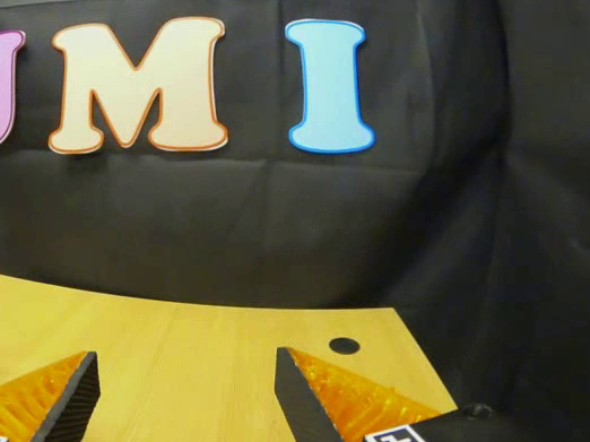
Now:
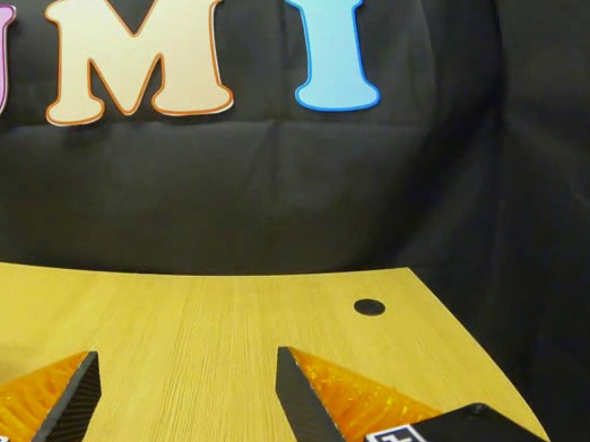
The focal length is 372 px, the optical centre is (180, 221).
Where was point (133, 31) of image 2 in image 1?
[135, 63]
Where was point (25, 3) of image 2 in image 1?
[34, 29]
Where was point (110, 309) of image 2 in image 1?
[101, 325]
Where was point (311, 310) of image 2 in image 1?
[284, 347]
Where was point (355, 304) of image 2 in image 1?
[331, 342]
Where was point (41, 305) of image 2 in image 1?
[30, 322]
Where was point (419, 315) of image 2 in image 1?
[393, 358]
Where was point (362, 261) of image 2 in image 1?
[345, 301]
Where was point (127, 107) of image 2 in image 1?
[124, 140]
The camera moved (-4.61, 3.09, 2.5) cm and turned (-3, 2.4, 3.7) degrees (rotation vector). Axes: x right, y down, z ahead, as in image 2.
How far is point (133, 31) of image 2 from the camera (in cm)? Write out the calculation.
Match in image 1: (135, 63)
Lens distortion: too large to triangulate
Depth by eye ≈ 59.2 cm
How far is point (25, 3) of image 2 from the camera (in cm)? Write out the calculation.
Match in image 1: (34, 29)
Lens distortion: too large to triangulate
Depth by eye ≈ 59.9 cm
